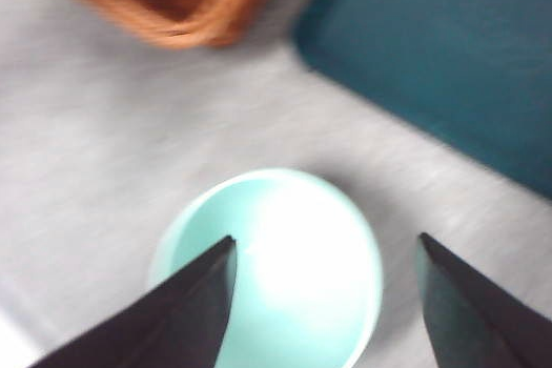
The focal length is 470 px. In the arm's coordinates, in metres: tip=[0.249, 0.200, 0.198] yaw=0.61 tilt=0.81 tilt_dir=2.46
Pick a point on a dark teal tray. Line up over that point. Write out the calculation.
Dark teal tray: at (504, 38)
Where the gripper would land: (403, 300)
Offset right in the image ≈ 0.075 m
Offset up in the image ≈ 0.162 m
Image right, in the arm's axes = (cos(yaw), sin(yaw)) = (cos(0.61), sin(0.61)) = (0.820, 0.573)
Image up, in the arm's axes = (-sin(yaw), cos(yaw)) = (-0.573, 0.820)
Move = offset right × image right + offset up × image up = 0.075 × (0.820, 0.573) + 0.162 × (-0.573, 0.820) = (-0.031, 0.176) m
Goal = tip + move = (0.249, 0.200) + (-0.031, 0.176) = (0.218, 0.376) m
Length of the move = √((-0.031)² + 0.176²) = 0.179 m
Lined up to begin with (within 0.02 m)? 0.179 ≥ 0.02, so no
